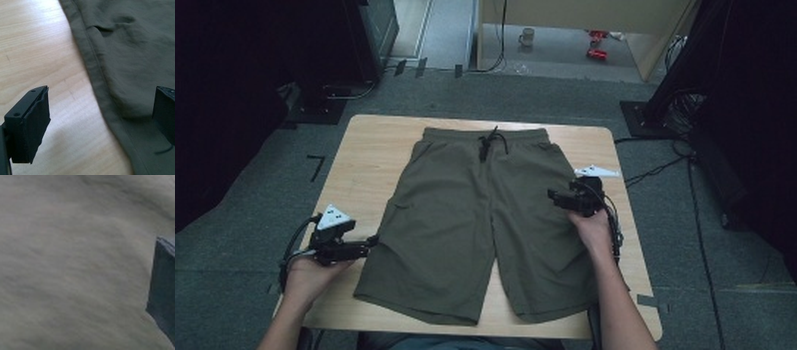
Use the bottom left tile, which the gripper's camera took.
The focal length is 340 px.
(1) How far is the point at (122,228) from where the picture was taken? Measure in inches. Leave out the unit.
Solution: 7.0
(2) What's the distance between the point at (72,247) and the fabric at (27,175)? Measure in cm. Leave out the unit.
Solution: 5.6
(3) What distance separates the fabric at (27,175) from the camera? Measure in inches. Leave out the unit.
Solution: 7.7
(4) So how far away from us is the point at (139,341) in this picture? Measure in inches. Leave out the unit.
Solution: 6.0
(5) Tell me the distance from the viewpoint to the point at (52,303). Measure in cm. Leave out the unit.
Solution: 15.8
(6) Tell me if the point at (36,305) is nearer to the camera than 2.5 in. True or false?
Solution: false
